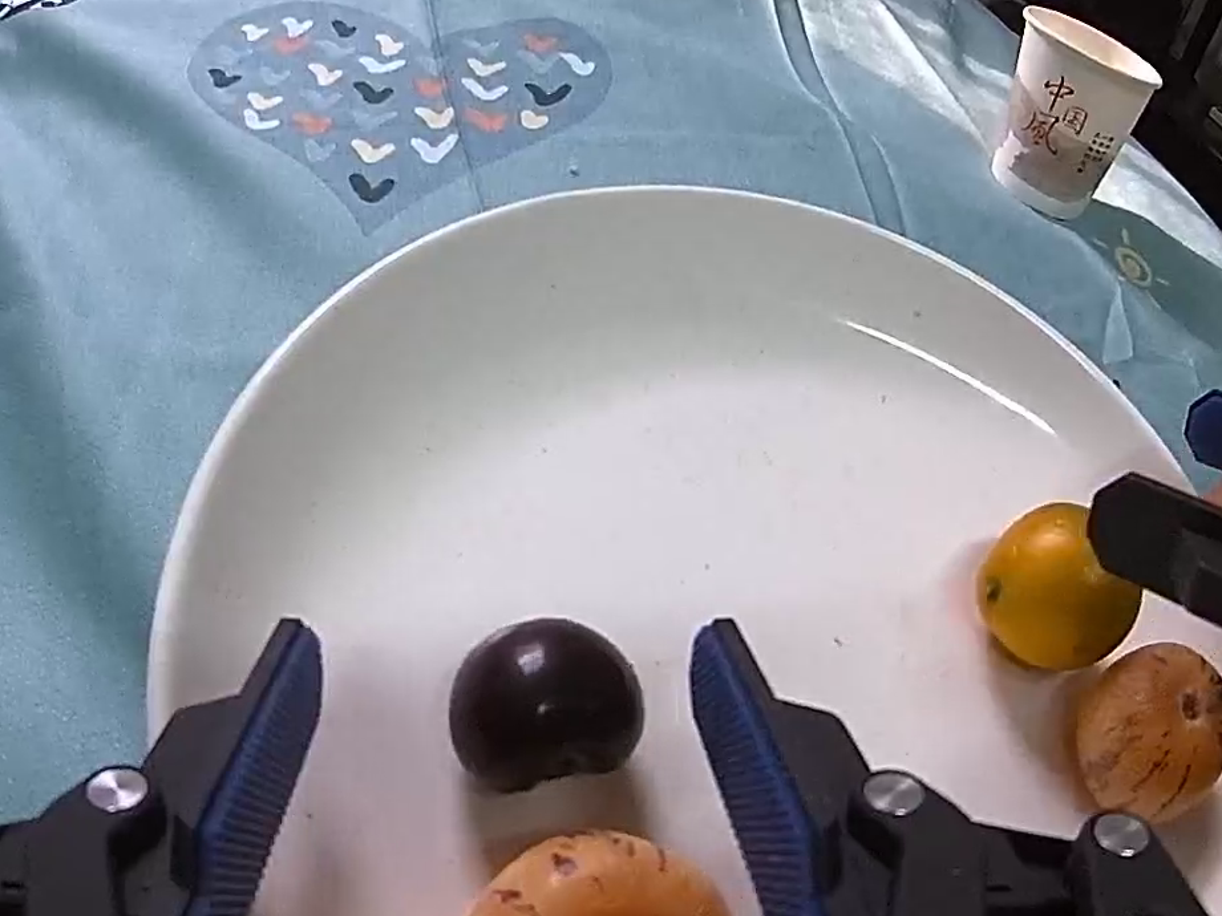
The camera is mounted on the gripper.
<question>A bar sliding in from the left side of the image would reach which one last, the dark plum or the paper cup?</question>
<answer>The paper cup.</answer>
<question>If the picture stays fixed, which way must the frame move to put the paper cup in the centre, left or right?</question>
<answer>Right.</answer>
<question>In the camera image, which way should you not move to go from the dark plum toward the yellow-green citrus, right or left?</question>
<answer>Left.</answer>
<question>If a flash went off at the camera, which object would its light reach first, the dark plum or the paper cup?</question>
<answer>The dark plum.</answer>
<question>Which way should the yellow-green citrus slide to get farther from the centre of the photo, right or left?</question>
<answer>Right.</answer>
